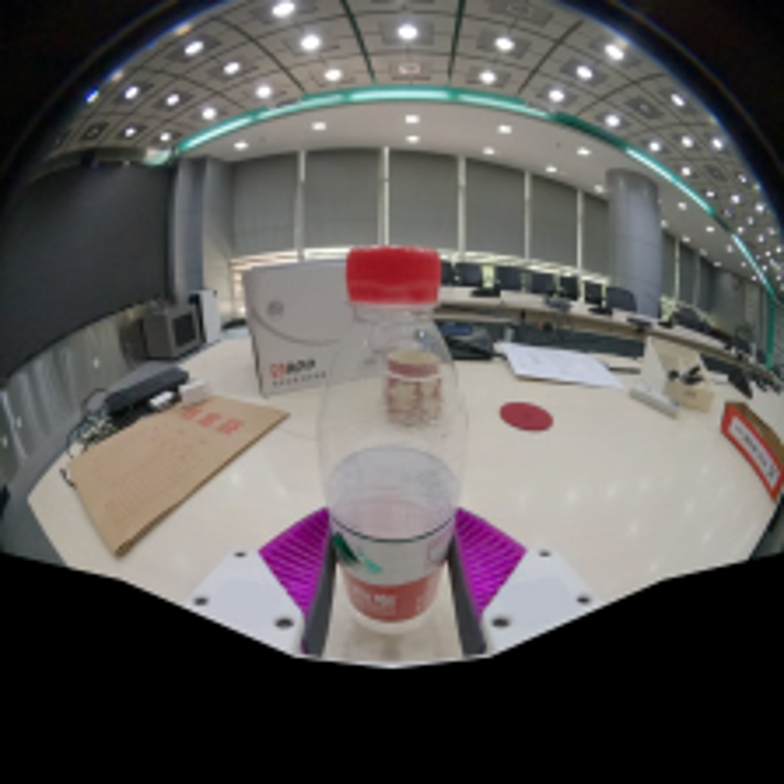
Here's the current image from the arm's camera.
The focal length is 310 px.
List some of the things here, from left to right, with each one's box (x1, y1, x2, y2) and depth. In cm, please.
white box: [178, 382, 210, 406]; 45.9 cm
white box: [245, 262, 354, 396]; 47.1 cm
black office chair: [455, 262, 483, 287]; 472.2 cm
black office chair: [497, 266, 522, 290]; 482.1 cm
red round coaster: [500, 402, 553, 430]; 45.7 cm
white paper sheet: [500, 343, 623, 388]; 66.5 cm
black office chair: [532, 273, 556, 294]; 496.0 cm
black office chair: [560, 276, 578, 301]; 499.5 cm
black office chair: [584, 280, 602, 308]; 520.2 cm
black office chair: [606, 287, 637, 312]; 278.9 cm

